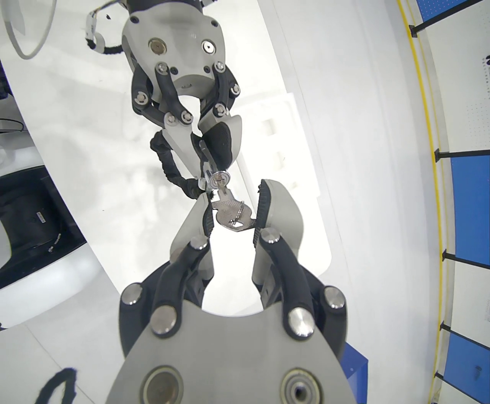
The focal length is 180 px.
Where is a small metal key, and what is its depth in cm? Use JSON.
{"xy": [234, 215], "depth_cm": 12.0}
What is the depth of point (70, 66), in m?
0.330
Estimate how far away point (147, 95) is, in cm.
13.1
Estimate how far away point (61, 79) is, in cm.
32.7
